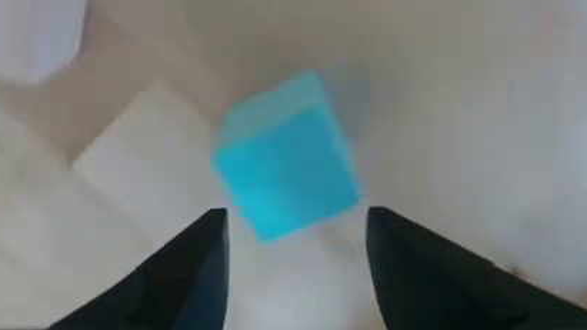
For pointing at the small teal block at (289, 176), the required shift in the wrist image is up.
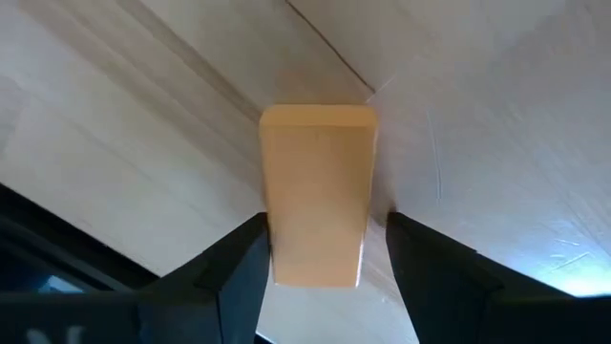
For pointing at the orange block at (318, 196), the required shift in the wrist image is up.
